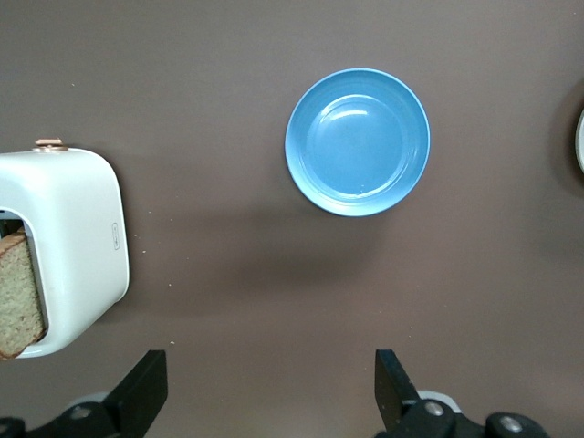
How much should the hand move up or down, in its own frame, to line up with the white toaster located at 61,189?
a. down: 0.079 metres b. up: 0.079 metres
b.
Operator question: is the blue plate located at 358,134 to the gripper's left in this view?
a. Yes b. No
b.
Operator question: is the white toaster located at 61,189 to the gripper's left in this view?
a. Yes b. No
a.
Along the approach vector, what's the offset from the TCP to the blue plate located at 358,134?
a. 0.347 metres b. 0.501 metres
a.
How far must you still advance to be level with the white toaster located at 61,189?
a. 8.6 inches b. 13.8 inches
a.
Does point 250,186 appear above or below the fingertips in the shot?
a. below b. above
b.
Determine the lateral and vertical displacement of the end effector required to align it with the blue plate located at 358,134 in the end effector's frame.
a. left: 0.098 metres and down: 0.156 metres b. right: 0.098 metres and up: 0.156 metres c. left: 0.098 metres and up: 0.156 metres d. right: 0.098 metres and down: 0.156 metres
b.
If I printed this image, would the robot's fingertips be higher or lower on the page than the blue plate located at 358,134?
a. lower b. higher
a.
